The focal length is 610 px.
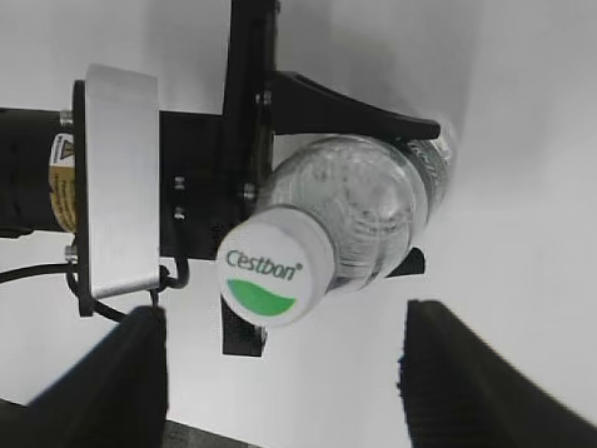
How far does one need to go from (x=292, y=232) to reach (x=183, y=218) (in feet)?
0.287

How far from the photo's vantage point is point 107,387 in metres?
0.087

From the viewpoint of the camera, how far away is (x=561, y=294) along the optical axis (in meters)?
0.316

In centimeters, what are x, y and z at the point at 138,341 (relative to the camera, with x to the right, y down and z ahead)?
(-2.6, 1.9, 10.0)

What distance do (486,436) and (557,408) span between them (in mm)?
11

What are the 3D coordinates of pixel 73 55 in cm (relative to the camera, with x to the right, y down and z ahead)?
(-14.3, -10.7, 39.1)

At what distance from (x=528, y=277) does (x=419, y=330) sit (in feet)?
0.769

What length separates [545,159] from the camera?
302 millimetres

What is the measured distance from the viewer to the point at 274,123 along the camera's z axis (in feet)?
0.822

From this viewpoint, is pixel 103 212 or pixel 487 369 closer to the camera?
pixel 487 369

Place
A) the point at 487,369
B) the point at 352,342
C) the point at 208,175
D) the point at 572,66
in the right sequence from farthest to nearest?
the point at 352,342
the point at 572,66
the point at 208,175
the point at 487,369

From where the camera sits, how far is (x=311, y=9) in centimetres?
32.7

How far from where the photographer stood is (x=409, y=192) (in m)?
0.230

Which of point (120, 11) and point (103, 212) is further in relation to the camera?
point (120, 11)

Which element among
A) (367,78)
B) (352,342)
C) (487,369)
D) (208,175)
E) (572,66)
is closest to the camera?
(487,369)

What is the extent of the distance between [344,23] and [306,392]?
22.4cm

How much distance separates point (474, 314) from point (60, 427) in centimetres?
28.9

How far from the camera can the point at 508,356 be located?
0.335 meters

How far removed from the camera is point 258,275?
0.554 ft

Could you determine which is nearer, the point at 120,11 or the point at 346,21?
the point at 346,21

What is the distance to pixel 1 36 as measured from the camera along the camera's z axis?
0.410 meters

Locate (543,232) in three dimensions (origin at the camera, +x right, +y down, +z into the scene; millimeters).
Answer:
(123, 4, 311)

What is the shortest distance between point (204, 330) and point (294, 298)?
0.841 feet
